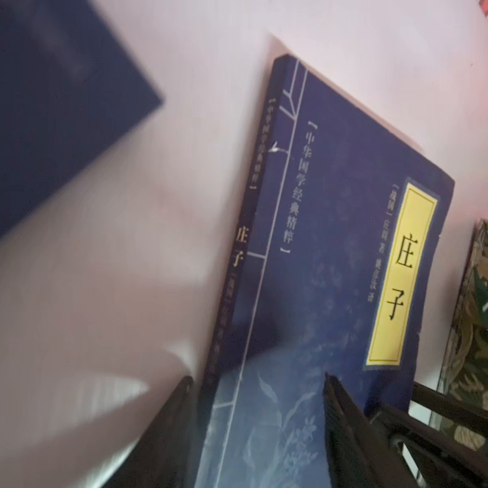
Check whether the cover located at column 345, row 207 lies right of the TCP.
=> Yes
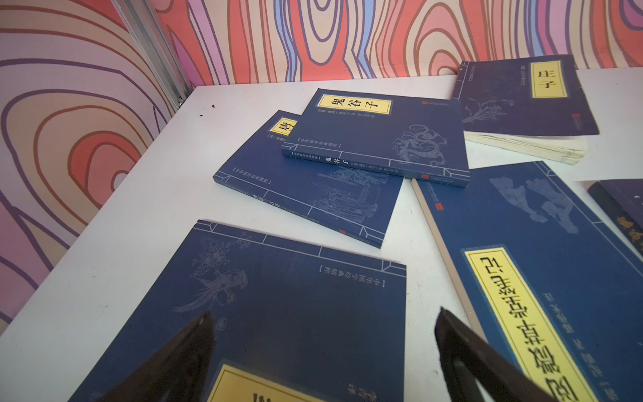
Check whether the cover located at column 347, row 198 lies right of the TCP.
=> Yes
